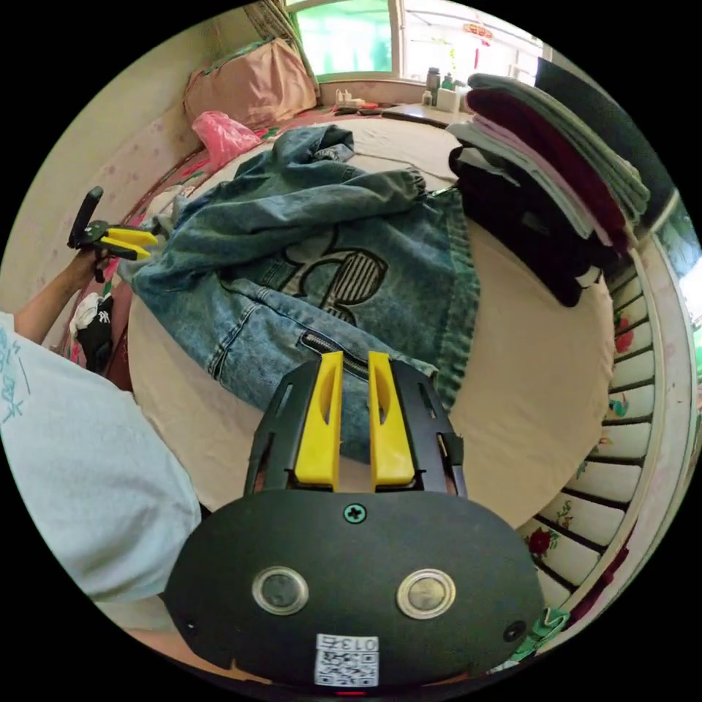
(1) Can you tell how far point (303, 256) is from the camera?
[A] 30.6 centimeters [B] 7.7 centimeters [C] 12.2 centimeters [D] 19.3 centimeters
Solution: [A]
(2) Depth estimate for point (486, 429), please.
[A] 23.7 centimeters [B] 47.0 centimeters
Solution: [A]
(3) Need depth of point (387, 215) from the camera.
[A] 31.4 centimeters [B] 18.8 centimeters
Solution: [A]
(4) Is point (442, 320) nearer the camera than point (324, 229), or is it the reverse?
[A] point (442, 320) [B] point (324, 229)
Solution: [A]
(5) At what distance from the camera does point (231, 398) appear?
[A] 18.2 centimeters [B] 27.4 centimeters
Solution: [B]
